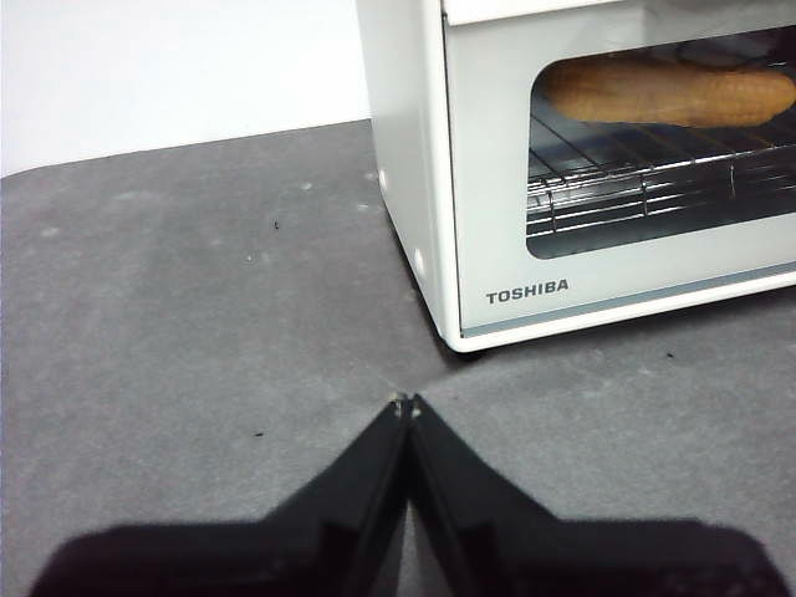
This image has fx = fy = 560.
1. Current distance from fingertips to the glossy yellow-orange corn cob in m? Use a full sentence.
The Euclidean distance from the gripper fingertips to the glossy yellow-orange corn cob is 0.254 metres.
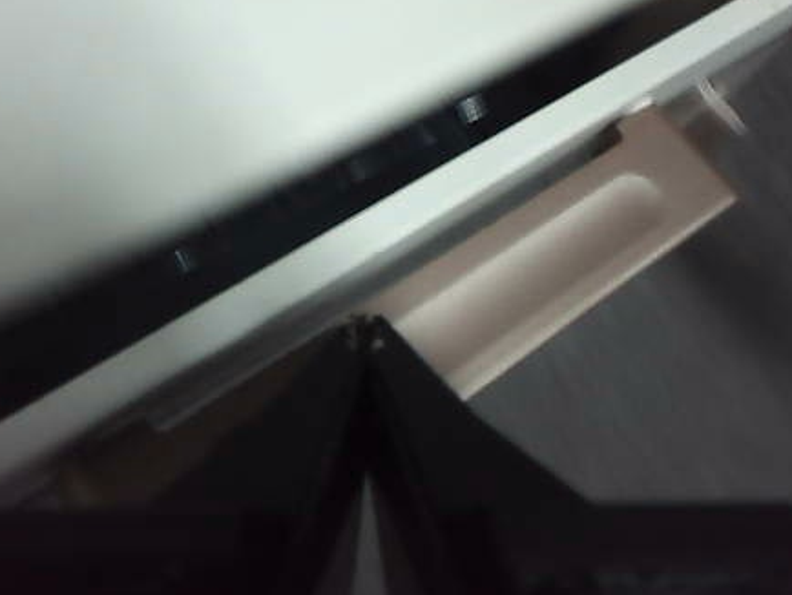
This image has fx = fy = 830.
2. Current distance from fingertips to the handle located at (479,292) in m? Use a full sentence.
The Euclidean distance from the gripper fingertips to the handle is 0.026 metres.
